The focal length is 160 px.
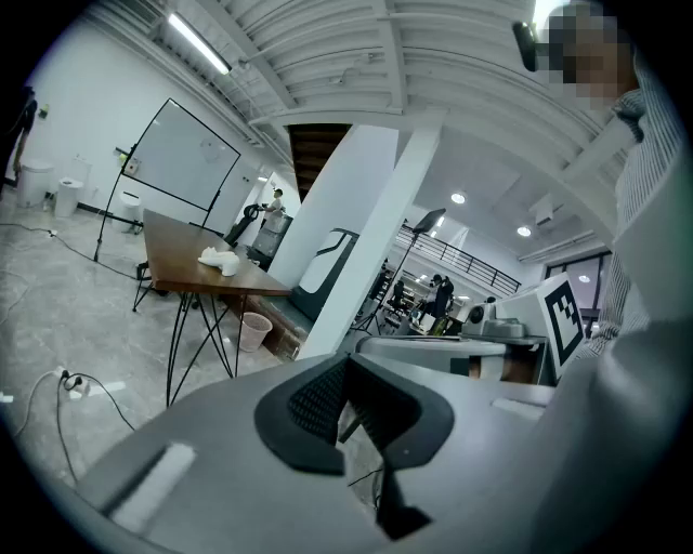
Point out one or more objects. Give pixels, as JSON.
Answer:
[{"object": "table", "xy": [184, 269]}]

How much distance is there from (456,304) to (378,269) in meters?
6.21

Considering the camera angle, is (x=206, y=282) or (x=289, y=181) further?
(x=289, y=181)

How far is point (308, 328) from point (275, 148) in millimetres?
3724

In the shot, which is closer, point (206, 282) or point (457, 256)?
point (206, 282)

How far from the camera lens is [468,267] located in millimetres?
5784

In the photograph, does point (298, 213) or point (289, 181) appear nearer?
point (298, 213)

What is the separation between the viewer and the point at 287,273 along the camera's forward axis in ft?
6.02

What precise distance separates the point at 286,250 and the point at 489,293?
24.288 feet

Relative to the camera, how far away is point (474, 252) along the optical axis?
5794mm

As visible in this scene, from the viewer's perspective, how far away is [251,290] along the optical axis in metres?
0.59

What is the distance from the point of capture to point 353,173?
6.659 ft

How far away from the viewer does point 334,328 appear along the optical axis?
116.4 centimetres

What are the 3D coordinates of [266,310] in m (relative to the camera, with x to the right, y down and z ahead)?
(-0.729, 0.321, 1.408)

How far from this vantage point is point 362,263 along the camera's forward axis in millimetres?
1163

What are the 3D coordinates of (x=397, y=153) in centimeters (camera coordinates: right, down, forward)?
(117.0, -275.8, 307.9)

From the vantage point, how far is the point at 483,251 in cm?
567.3

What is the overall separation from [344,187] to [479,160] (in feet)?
9.19
